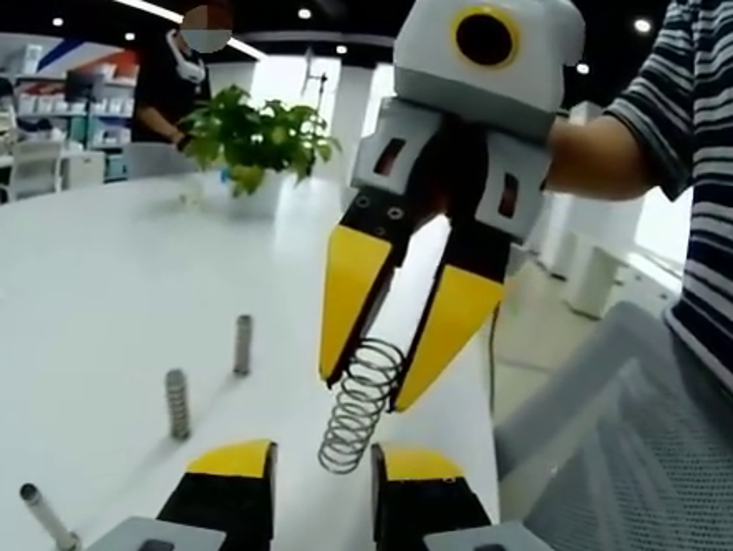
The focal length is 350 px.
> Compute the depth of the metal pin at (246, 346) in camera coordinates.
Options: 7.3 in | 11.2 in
11.2 in
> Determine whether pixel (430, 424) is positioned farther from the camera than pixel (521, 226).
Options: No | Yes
Yes
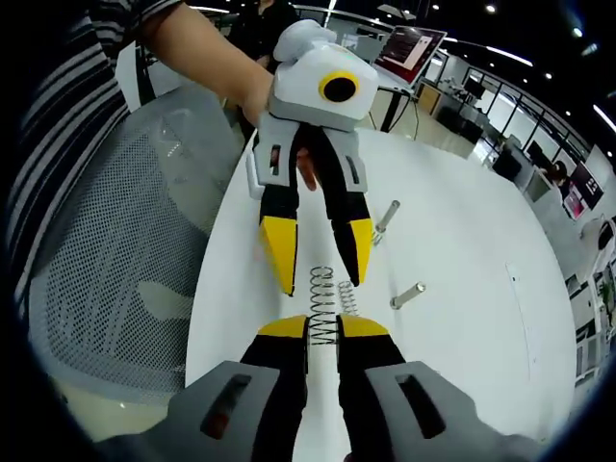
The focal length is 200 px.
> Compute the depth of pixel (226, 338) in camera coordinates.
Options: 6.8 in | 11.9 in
6.8 in
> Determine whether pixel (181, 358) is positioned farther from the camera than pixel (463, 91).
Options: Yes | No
No
